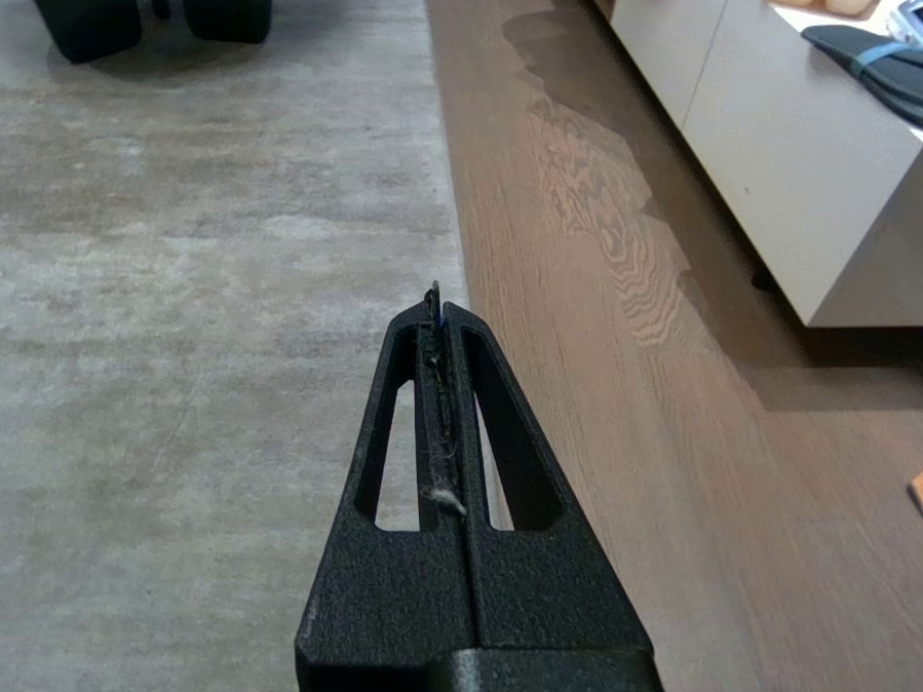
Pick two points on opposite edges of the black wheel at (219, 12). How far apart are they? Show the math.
Actual size ≈ 23.7 cm
Edge pixels: (186, 12), (270, 12)
Apparent size = 270 - 186 = 84 px
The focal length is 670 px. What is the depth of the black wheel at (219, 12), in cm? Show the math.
Distance = focal length * actual size / apparent size = 670 * 23.7 / 84 = 189.0 cm
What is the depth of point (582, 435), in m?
0.962
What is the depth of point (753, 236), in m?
1.088
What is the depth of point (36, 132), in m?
1.524
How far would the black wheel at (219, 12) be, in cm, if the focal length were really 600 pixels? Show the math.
Distance = focal length * actual size / apparent size = 600 * 23.7 / 84 = 169.3 cm
